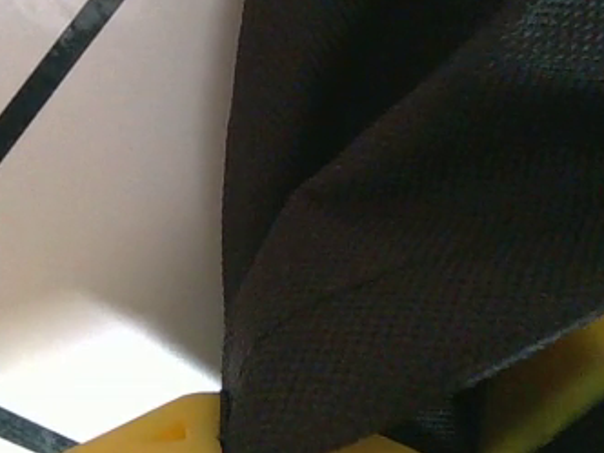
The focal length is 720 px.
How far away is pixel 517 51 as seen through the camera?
0.274 feet

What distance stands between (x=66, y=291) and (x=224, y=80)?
3.9 centimetres

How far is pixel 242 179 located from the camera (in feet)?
0.34

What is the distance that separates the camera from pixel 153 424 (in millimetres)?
83

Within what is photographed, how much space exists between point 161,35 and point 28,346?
48 mm

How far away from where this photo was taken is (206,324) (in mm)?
118

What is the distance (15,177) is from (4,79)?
0.043 ft

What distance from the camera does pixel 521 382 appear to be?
9.4 centimetres

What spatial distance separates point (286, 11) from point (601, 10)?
4.1 centimetres

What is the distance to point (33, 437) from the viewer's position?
105mm

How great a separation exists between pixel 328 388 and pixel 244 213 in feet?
0.11

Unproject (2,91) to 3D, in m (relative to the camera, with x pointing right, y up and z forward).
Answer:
(-0.038, 0.017, 0.087)

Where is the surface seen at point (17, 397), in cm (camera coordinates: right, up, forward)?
(-4.1, -2.5, 10.1)

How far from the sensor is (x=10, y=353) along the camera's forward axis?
3.87 inches

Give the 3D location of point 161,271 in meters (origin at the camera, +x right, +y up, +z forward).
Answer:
(-0.022, -0.007, 0.110)

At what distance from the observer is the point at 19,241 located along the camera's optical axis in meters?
0.09

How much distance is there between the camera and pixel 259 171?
10.3 cm

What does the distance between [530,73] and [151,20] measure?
0.05 metres

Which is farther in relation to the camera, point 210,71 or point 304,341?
point 210,71

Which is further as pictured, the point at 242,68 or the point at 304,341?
the point at 242,68
